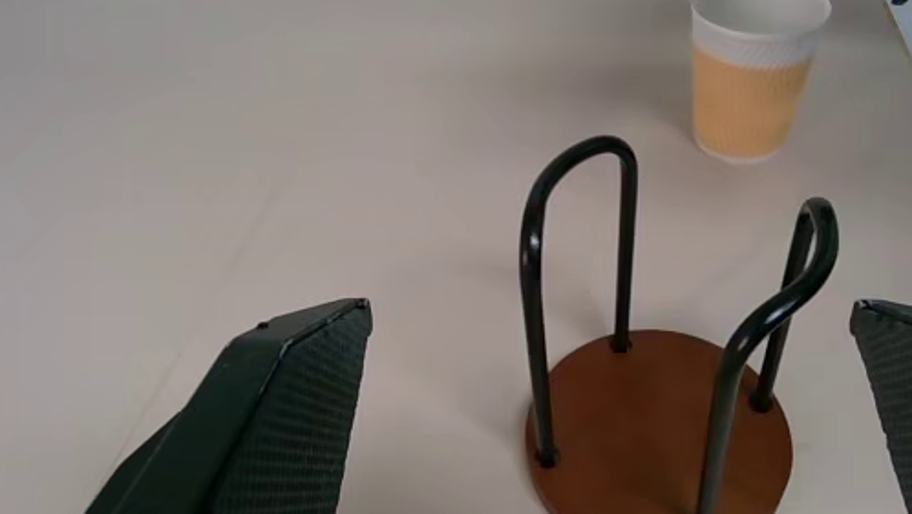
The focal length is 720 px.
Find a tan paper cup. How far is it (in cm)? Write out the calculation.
Position in the image: (748, 83)
Edge pixels: (695, 48), (803, 85)
Size in the image = √((803 − 695)² + (85 − 48)²) = 114 px
Physical size ≈ 5.8 cm
Depth = focal length × physical size ÷ size in the image = 720 × 5.8 ÷ 114 = 36.6 cm
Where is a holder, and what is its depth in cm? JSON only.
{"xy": [627, 401], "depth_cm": 29.5}
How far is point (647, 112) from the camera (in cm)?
43.9
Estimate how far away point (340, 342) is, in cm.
9.2
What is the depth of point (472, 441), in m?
0.293
